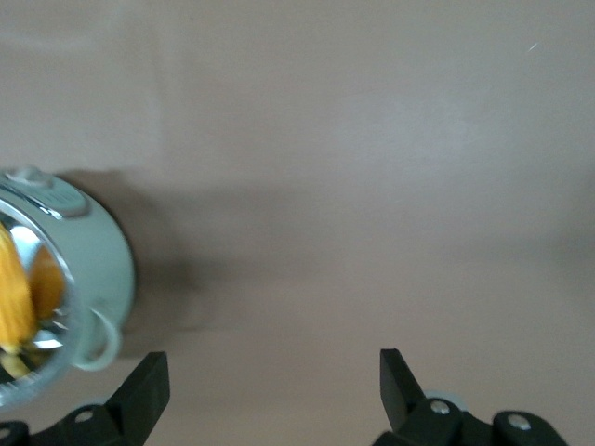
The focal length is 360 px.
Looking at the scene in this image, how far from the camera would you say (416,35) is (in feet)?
1.39

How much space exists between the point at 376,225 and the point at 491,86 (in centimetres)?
21.5

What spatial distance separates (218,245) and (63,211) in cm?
17.7

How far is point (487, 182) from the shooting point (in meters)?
0.45

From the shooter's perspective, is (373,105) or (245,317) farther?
(245,317)

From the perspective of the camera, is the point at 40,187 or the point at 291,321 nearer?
the point at 40,187

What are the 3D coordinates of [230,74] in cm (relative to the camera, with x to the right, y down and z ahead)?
(-8.5, -18.3, 43.9)

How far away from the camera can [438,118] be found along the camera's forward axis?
0.44 metres

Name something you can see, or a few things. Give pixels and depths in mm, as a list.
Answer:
- pot (98, 279): 387 mm

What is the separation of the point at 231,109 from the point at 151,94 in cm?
10.2

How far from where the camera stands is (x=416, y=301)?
475 millimetres

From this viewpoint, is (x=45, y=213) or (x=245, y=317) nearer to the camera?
(x=45, y=213)

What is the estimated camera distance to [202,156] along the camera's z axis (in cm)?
45.6

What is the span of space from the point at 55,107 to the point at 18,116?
0.168 ft

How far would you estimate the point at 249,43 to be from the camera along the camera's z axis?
432 mm

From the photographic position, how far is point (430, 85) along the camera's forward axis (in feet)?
1.42

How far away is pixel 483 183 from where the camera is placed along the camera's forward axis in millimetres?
448

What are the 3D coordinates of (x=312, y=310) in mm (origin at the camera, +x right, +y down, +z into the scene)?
(18, 116, 483)
